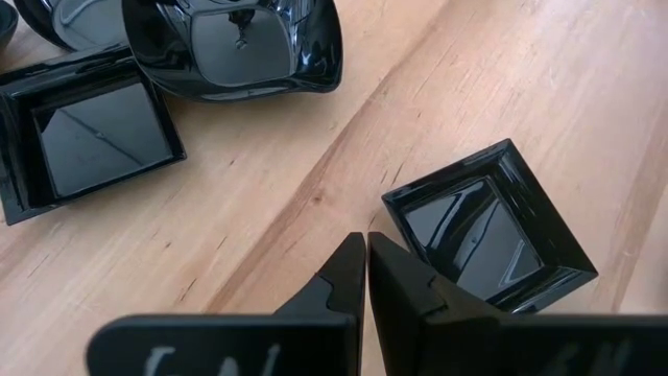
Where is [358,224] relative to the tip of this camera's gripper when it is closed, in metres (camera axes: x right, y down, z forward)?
(-0.001, -0.006, 0.032)

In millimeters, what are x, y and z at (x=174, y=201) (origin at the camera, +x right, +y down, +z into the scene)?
(-66, 4, 138)

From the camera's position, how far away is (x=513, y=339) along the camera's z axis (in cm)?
3.4

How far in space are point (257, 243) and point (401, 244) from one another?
0.059 meters

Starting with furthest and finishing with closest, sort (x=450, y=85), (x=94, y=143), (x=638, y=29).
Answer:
(x=638, y=29) → (x=450, y=85) → (x=94, y=143)

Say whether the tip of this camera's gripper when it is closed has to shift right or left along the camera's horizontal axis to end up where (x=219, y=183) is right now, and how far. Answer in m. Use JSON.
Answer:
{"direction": "left", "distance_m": 0.059}

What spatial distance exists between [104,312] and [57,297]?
0.018 m

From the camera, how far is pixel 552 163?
6.23 inches

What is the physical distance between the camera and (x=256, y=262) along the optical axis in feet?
0.438

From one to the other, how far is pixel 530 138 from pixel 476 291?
80 millimetres

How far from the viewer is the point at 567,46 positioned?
18.1 cm

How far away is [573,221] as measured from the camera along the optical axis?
5.91 inches

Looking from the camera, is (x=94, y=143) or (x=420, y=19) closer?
(x=94, y=143)

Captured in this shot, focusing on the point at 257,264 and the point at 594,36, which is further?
the point at 594,36

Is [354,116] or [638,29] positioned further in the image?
[638,29]

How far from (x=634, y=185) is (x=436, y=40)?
0.387 feet

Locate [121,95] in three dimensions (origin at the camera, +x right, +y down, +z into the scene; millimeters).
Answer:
(-94, -42, 147)

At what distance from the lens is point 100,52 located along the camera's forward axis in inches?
5.77

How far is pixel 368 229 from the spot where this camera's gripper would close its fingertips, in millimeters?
32

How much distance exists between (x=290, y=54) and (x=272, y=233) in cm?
8.4

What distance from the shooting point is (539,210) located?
13.7 cm

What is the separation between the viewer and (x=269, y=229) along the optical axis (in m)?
0.138

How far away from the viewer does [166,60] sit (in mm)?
140

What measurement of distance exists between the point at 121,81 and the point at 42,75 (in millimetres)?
29

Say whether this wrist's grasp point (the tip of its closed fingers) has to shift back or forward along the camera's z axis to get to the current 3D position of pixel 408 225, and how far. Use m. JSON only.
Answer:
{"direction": "forward", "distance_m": 0.027}

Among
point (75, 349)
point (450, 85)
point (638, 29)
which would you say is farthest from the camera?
point (638, 29)

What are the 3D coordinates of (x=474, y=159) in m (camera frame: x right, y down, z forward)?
(0.057, -0.013, 0.140)
